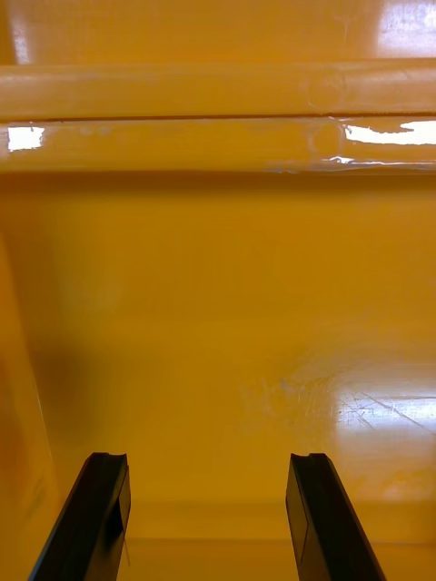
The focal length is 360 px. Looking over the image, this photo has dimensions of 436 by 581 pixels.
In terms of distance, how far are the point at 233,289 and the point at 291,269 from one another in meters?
0.03

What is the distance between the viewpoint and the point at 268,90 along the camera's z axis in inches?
4.30

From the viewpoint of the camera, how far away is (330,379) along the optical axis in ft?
0.72

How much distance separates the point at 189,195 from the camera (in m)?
0.18

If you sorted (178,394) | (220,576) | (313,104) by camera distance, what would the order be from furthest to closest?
(220,576), (178,394), (313,104)

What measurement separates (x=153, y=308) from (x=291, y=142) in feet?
0.40

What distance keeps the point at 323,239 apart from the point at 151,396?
14.0 cm

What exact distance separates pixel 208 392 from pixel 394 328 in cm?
11.7

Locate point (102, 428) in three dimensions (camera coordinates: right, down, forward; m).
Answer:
(-0.071, 0.091, 0.235)

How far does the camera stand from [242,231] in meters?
0.19

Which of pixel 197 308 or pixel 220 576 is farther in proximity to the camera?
pixel 220 576

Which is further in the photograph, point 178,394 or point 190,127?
point 178,394

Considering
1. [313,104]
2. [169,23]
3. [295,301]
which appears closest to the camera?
[313,104]

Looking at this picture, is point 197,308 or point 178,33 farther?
point 197,308

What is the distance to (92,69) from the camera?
0.357 feet

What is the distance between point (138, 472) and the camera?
0.814ft

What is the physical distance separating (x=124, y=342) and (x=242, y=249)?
0.09 metres

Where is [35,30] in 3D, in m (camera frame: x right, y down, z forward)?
(-0.078, -0.117, 0.159)

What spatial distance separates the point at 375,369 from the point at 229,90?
18.0 cm

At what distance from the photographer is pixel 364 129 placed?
113mm

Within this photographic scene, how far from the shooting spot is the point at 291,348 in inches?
8.37

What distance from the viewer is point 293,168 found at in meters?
0.12

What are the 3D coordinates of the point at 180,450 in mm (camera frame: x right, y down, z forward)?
(-20, 108, 241)
